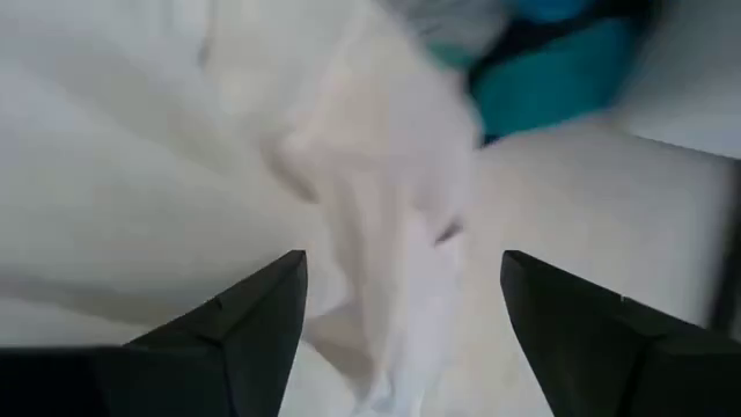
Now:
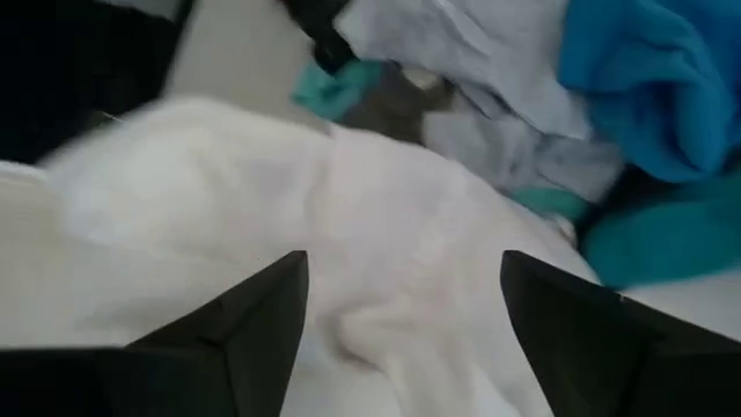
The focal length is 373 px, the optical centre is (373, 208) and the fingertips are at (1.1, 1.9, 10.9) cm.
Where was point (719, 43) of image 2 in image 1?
out of view
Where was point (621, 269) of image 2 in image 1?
[504, 118]
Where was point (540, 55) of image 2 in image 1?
out of view
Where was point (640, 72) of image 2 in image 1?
out of view
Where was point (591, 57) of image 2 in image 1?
out of view
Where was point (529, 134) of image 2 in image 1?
out of view
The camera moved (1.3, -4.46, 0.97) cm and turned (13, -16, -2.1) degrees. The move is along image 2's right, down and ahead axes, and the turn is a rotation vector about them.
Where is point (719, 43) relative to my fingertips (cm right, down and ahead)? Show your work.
Match in image 1: out of view, so can't triangulate
Depth by eye ≈ 18.6 cm
Right of the camera ≈ 17.4 cm
Down from the camera ≈ -8.3 cm
From the fingertips = (right, down, depth) - fingertips = (17.4, -8.3, 18.6) - (1.1, 1.9, 10.9) = (16.3, -10.2, 7.7) cm
Between the fingers? no
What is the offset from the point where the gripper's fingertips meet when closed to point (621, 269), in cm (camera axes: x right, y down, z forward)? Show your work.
Match in image 1: (504, 118)
Lens distortion: small
Corrected for the turn = (504, 118) rotated by (-13, 16, 2.1) degrees = (634, 205)
Disparity in y = 205 - 269 = -64 px
Pixels from centre = 205 - 208 = -3 px
Depth = (focal length * move down - pixels from centre * move ahead) / disparity = (373 * (-4.46) - (-3) * 0.97) / (-64) = (-1663.58 - (-2.91)) / (-64) = -1660.67 / (-64) = 25.9 cm
Right of the camera ≈ 17.4 cm
Down from the camera ≈ 4.3 cm
From the fingertips = (right, down, depth) - fingertips = (17.4, 4.3, 25.9) - (1.1, 1.9, 10.9) = (16.3, 2.4, 15.0) cm
Between the fingers? no
